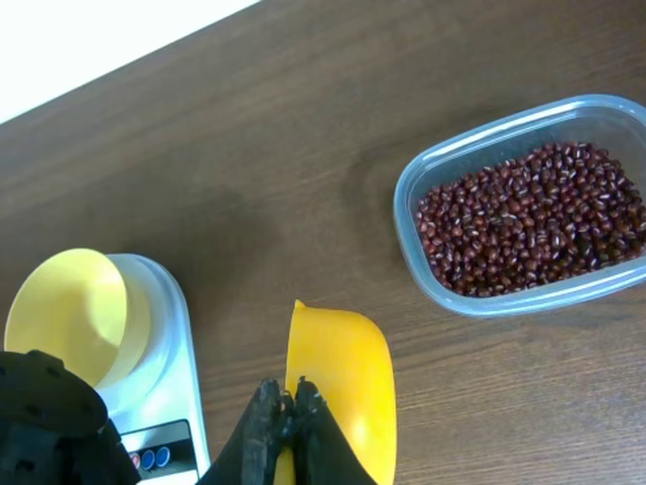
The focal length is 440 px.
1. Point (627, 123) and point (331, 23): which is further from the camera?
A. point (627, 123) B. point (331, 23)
B
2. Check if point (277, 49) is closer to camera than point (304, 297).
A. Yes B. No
B
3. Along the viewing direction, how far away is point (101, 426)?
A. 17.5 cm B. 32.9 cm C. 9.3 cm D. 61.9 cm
A
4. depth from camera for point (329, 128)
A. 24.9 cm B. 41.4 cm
B
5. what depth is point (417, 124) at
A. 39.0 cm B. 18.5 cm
A
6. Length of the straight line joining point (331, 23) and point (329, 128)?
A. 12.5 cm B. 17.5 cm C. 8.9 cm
A
